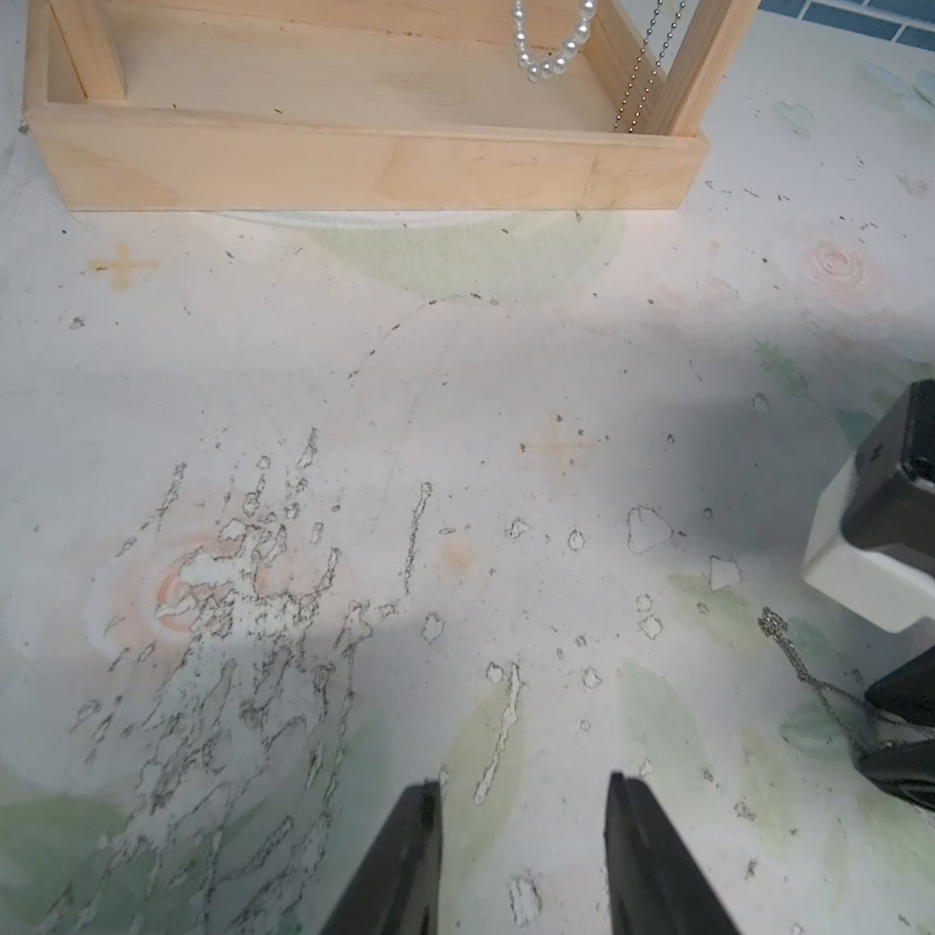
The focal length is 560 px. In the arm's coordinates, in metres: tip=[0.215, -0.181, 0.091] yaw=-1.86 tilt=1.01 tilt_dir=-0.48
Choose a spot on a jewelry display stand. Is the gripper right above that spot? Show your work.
Jewelry display stand: at (261, 74)
Spot straight below the gripper: (445, 798)
Offset right in the image ≈ -0.112 m
Offset up in the image ≈ 0.300 m
Image right, in the arm's axes = (cos(yaw), sin(yaw)) = (cos(-1.86), sin(-1.86)) = (-0.285, -0.958)
Image up, in the arm's axes = (-sin(yaw), cos(yaw)) = (0.958, -0.285)
Move = offset right × image right + offset up × image up = -0.112 × (-0.285, -0.958) + 0.300 × (0.958, -0.285) = (0.319, 0.022) m
Goal = tip + move = (0.215, -0.181) + (0.319, 0.022) = (0.534, -0.159) m
Distance to move = √(0.319² + 0.022²) = 0.320 m
Lined up (within 0.02 m)? 0.320 ≥ 0.02, so no
